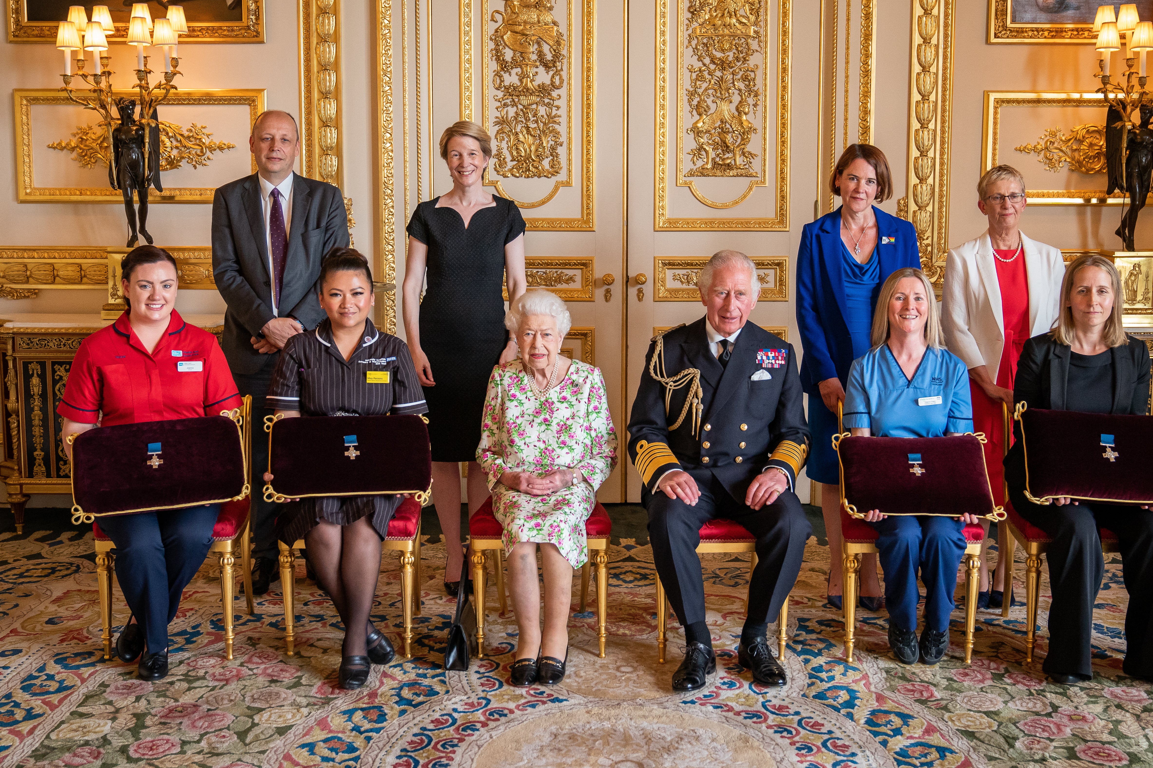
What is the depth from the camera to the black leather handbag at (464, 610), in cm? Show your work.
Edge pixels: (467, 561), (447, 669)
Real span across the line of sight ≈ 33.0 cm
Span in the image = √((467 - 447)² + (669 - 561)²) = 110 px
Focal length ≈ 970 px
Depth = focal length · real span / span in the image = 970 · 33.0 / 110 = 291.0 cm
